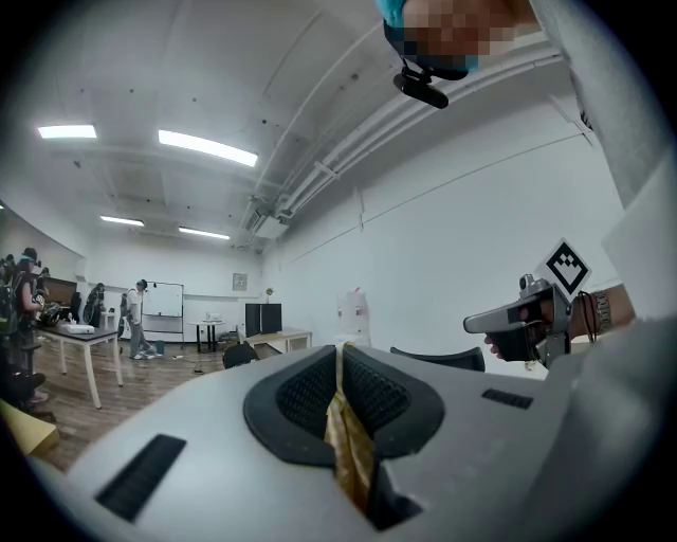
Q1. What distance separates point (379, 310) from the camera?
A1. about 64.8 inches

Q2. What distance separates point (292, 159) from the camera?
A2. about 98.2 inches

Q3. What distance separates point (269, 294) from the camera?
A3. about 108.3 inches

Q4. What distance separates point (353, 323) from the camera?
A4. about 65.6 inches

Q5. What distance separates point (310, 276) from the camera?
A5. about 109.6 inches

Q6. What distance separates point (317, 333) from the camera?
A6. about 96.3 inches

